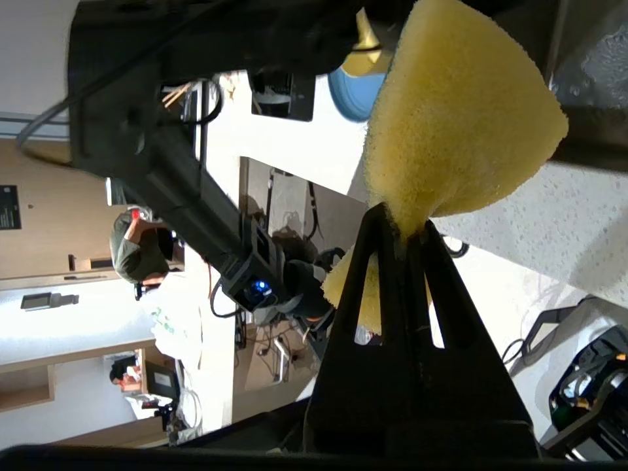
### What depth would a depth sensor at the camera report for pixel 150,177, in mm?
398 mm

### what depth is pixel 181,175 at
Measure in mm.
420 mm

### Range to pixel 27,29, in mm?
1477 mm

